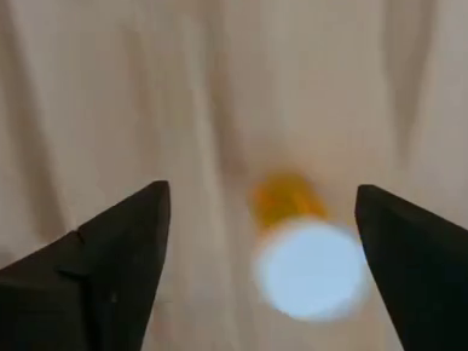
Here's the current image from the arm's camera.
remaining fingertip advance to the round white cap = 1.6 inches
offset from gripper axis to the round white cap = 0.9 inches right, 2.2 inches down
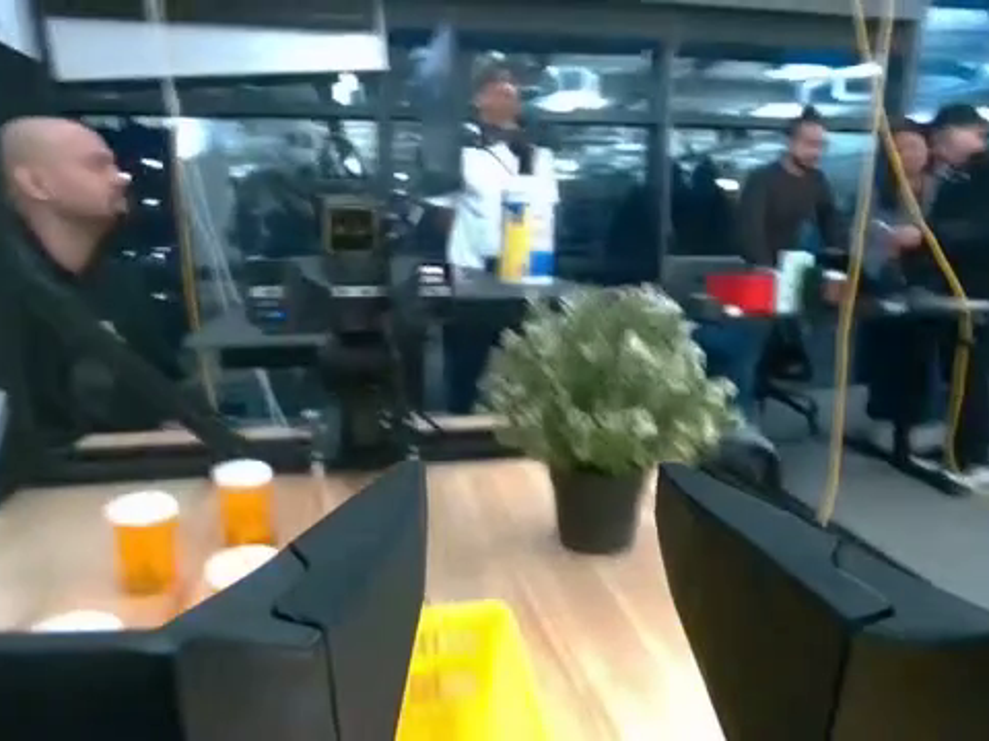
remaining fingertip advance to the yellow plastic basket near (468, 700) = 7.7 inches
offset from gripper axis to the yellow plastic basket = 0.9 inches left, 10.0 inches down
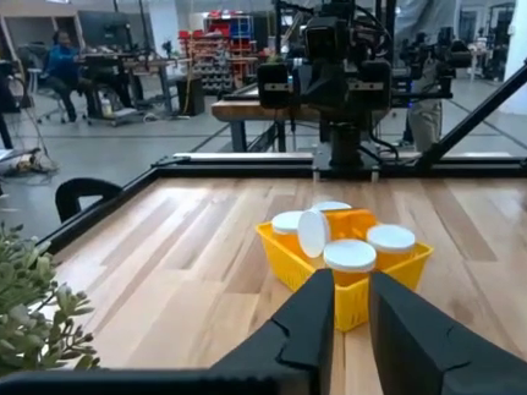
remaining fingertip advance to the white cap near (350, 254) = 8.3 inches
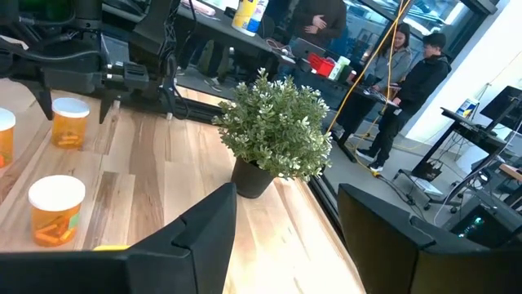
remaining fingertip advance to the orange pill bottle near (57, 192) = 5.4 inches
